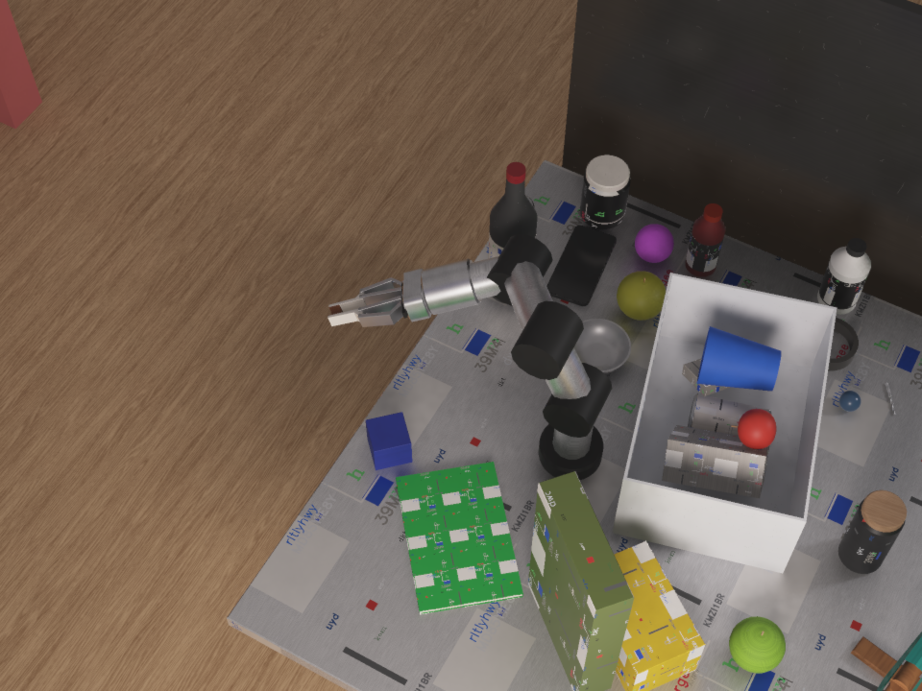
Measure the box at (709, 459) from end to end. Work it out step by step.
Physical size ~ 14.6 cm
Endpoints: (665, 451), (764, 469)
Size in pixels = sqrt((764 - 665)**2 + (469 - 451)**2) = 101 px
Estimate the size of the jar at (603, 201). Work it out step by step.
Physical size ~ 13.0 cm
Endpoints: (599, 229), (610, 155)
Size in pixels = sqrt((610 - 599)**2 + (229 - 155)**2) = 75 px
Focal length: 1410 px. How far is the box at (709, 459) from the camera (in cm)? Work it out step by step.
Distance = focal length * physical size / size in pixels = 1410 * 14.6 / 101 = 203.8 cm
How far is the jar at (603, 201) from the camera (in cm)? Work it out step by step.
Distance = focal length * physical size / size in pixels = 1410 * 13.0 / 75 = 244.4 cm
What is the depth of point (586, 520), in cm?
180.0
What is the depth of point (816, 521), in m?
2.152
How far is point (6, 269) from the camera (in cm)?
323.4
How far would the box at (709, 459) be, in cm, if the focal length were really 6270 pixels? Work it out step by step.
Distance = focal length * physical size / size in pixels = 6270 * 14.6 / 101 = 906.4 cm
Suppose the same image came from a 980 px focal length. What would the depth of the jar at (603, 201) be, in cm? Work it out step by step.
Distance = focal length * physical size / size in pixels = 980 * 13.0 / 75 = 169.9 cm
